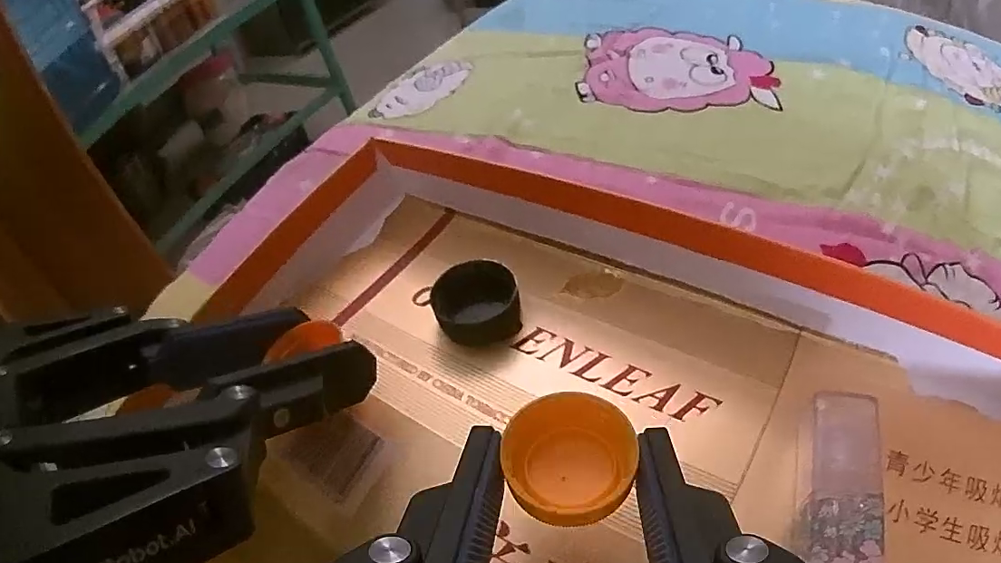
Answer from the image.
The orange cap at (x=571, y=448) appears at a camera distance of 11.6 cm.
Width-wise, the black cap at (x=475, y=296) comes in at 3.0 cm.
The Euclidean distance from the black cap at (x=475, y=296) to the orange cap at (x=571, y=448) measures 9.0 cm.
